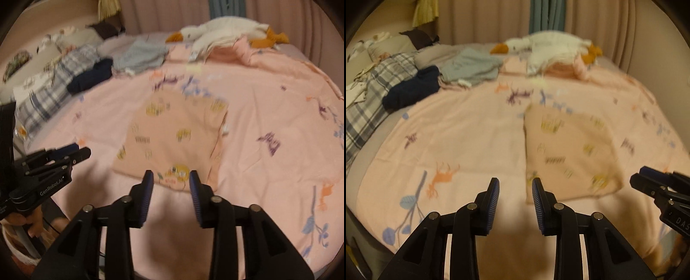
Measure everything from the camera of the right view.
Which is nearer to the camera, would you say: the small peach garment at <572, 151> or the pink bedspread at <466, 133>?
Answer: The small peach garment.
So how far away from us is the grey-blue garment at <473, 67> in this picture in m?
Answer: 0.481 m.
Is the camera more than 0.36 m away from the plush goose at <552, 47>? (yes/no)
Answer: Yes.
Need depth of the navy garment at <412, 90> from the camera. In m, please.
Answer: 0.367 m.
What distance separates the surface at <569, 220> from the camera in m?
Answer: 0.062 m.
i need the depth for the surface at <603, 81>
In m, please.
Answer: 0.521 m.
